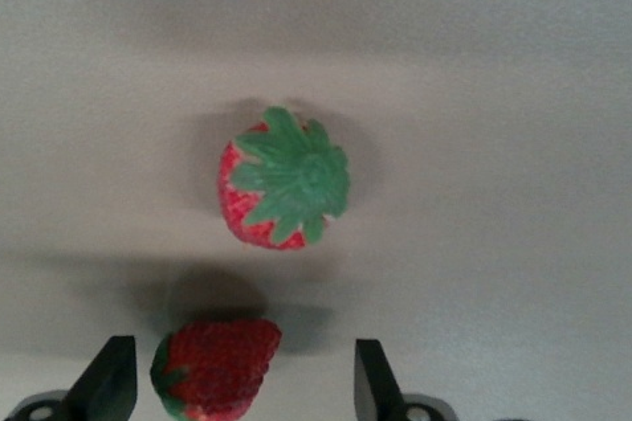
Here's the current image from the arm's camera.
Relative to the jaws, the side-to-side position of the small red strawberry seen at (210, 364) is 1.0 cm left.
The distance from the camera to the small red strawberry seen at (210, 364) is 14.5 cm.
